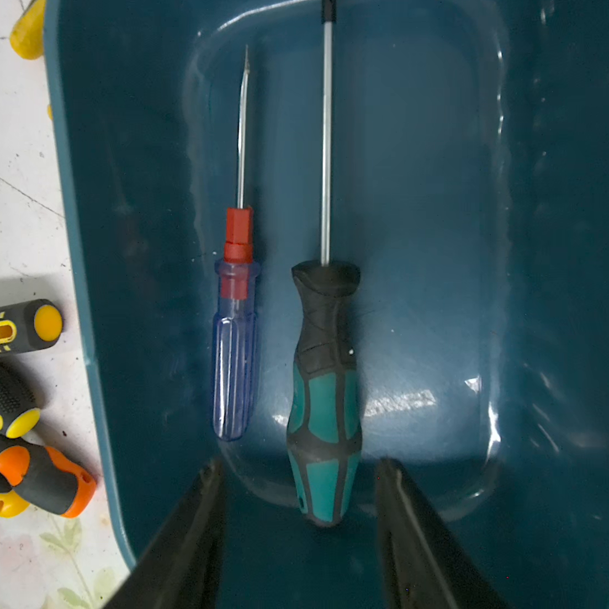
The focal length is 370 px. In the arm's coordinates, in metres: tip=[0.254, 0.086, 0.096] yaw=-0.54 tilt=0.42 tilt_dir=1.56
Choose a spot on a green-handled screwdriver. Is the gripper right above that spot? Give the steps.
Green-handled screwdriver: at (326, 384)
Where the gripper would land: (330, 392)
Offset right in the image ≈ -0.002 m
Offset up in the image ≈ 0.003 m
Image right, in the arm's axes = (cos(yaw), sin(yaw)) = (cos(-0.54), sin(-0.54)) = (0.858, -0.514)
Image up, in the arm's axes = (-sin(yaw), cos(yaw)) = (0.514, 0.858)
Move = offset right × image right + offset up × image up = -0.002 × (0.858, -0.514) + 0.003 × (0.514, 0.858) = (0.000, 0.004) m
Goal = tip + move = (0.254, 0.086) + (0.000, 0.004) = (0.254, 0.090) m
Distance to move = √(0.000² + 0.004²) = 0.004 m
Lined up (within 0.02 m)? 0.004 < 0.02, so yes
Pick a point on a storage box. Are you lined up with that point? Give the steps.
Storage box: at (127, 234)
Where the gripper would land: (330, 392)
Offset right in the image ≈ -0.078 m
Offset up in the image ≈ 0.060 m
Image right, in the arm's axes = (cos(yaw), sin(yaw)) = (cos(-0.54), sin(-0.54)) = (0.858, -0.514)
Image up, in the arm's axes = (-sin(yaw), cos(yaw)) = (0.514, 0.858)
Move = offset right × image right + offset up × image up = -0.078 × (0.858, -0.514) + 0.060 × (0.514, 0.858) = (-0.036, 0.092) m
Goal = tip + move = (0.254, 0.086) + (-0.036, 0.092) = (0.218, 0.178) m
Distance to move = √((-0.036)² + 0.092²) = 0.099 m
Lined up (within 0.02 m)? 0.099 ≥ 0.02, so no
